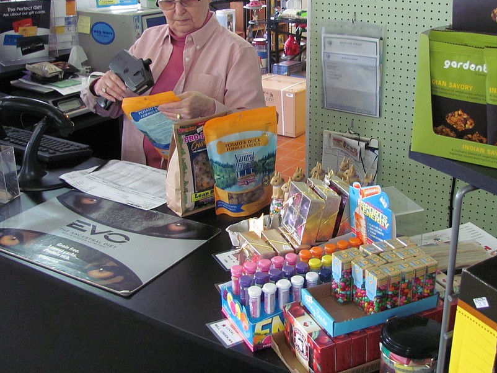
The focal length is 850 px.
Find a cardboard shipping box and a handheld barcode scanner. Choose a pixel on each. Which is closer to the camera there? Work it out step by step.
Cardboard shipping box: pixel (286, 102), depth ≈ 410.5 cm
Handheld barcode scanner: pixel (130, 74), depth ≈ 218.6 cm
Comparison: 218.6 < 410.5
Closer: handheld barcode scanner
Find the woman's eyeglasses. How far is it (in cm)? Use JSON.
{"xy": [181, 1], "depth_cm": 230.1}
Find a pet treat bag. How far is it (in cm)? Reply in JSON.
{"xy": [243, 159], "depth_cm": 190.4}
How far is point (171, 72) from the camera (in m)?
2.383
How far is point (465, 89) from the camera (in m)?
1.389
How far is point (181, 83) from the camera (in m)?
2.340
